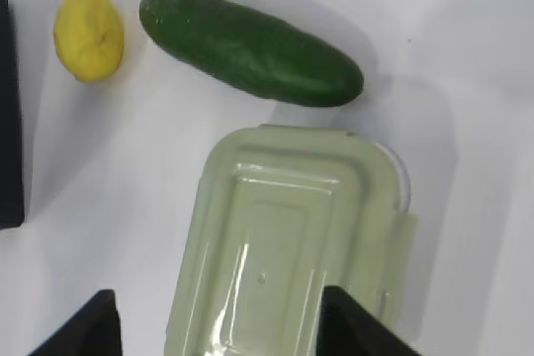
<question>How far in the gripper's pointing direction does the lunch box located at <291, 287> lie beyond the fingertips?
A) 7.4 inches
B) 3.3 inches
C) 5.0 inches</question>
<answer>B) 3.3 inches</answer>
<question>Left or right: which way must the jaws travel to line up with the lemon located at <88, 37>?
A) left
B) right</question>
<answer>A) left</answer>
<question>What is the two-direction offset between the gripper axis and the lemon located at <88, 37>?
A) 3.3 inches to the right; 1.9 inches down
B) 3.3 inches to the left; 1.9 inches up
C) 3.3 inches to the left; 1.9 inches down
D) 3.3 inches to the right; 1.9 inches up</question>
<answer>B) 3.3 inches to the left; 1.9 inches up</answer>
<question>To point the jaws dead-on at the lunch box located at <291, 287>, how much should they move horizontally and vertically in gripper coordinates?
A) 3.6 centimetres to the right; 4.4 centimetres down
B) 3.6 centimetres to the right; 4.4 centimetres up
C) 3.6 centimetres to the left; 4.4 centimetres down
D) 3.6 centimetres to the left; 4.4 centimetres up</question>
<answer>A) 3.6 centimetres to the right; 4.4 centimetres down</answer>
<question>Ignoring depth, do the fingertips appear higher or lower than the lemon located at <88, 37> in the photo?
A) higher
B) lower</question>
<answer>B) lower</answer>
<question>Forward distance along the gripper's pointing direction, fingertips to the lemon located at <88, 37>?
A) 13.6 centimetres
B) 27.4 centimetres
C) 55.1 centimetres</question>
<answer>B) 27.4 centimetres</answer>
